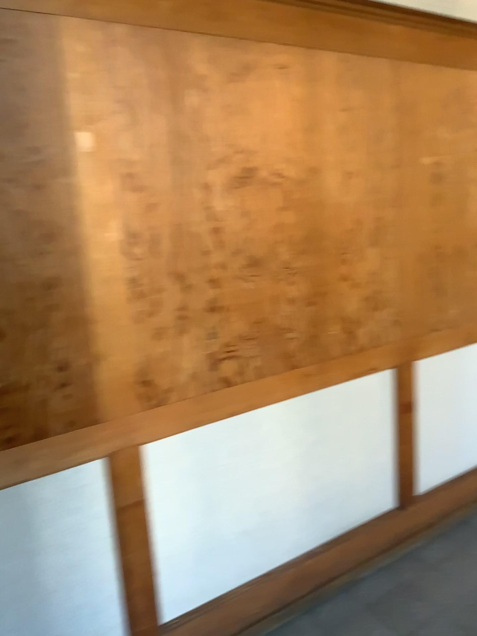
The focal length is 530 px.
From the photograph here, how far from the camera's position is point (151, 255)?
62.3 inches

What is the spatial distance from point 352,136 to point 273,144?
37 cm

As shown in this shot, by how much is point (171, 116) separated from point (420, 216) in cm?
118

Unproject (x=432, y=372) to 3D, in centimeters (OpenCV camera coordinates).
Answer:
(90, 29, 245)

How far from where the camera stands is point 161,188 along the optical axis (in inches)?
61.9

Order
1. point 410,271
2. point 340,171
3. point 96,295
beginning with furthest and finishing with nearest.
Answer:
point 410,271 > point 340,171 > point 96,295

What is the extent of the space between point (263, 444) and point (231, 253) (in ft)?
2.36

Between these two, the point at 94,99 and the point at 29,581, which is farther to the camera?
the point at 29,581

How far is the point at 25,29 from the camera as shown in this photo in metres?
1.32

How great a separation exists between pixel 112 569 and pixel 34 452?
0.49 metres

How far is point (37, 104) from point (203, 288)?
698 millimetres

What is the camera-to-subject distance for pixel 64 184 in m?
1.41

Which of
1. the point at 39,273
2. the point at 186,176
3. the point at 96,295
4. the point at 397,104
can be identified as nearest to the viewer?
the point at 39,273

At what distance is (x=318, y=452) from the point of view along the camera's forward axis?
2.10 meters

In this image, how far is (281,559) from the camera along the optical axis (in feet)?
6.74

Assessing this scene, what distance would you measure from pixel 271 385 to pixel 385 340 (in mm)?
595

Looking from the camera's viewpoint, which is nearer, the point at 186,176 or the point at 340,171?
the point at 186,176

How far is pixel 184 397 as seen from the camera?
5.61ft

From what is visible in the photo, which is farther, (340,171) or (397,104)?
(397,104)

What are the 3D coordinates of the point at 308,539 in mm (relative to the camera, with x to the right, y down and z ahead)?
(284, 916, 2125)

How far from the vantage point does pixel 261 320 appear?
1.83 meters

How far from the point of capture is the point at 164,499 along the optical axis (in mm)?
1743

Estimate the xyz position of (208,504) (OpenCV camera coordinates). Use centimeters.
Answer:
(-10, 67, 185)
